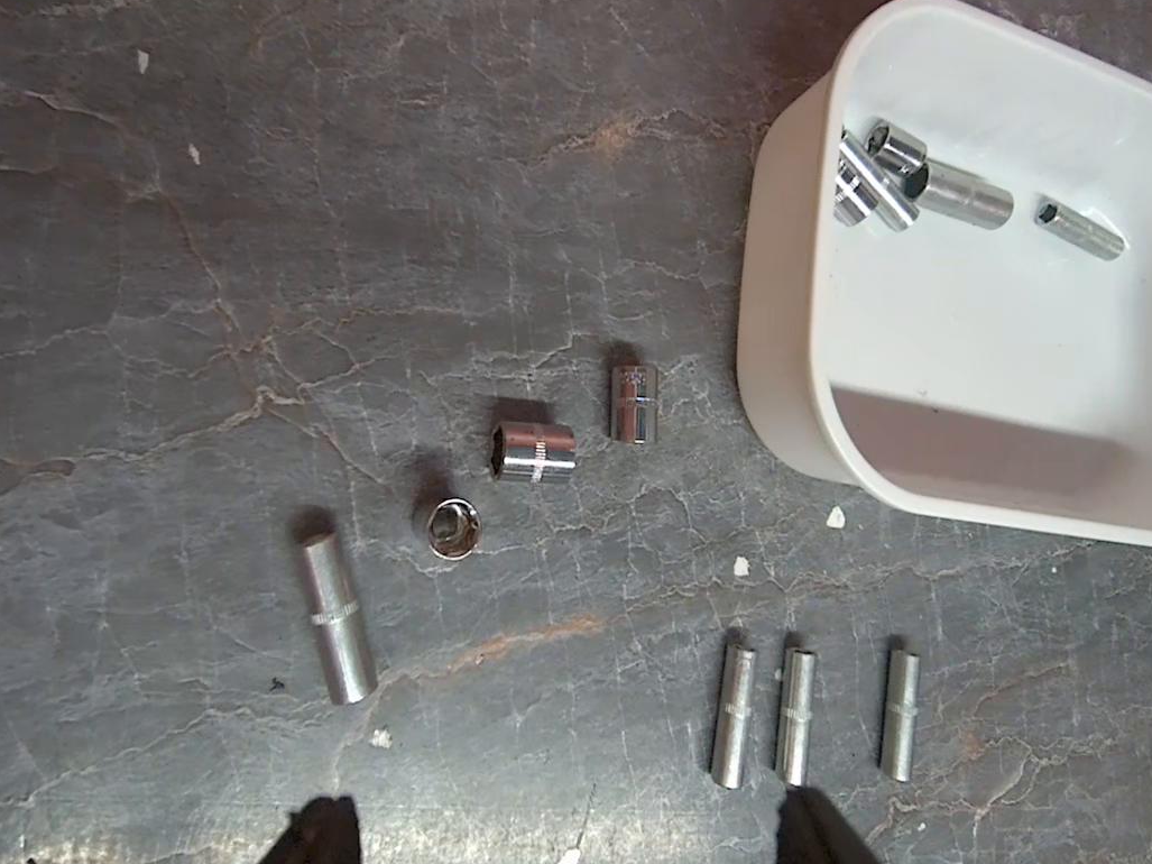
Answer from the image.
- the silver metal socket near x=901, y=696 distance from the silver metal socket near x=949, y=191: 20 centimetres.
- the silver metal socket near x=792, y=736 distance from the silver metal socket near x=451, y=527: 16 centimetres.
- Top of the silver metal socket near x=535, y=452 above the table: 2 centimetres.
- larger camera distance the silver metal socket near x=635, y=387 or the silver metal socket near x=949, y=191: The silver metal socket near x=949, y=191.
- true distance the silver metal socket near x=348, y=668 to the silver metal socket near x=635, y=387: 13 centimetres.
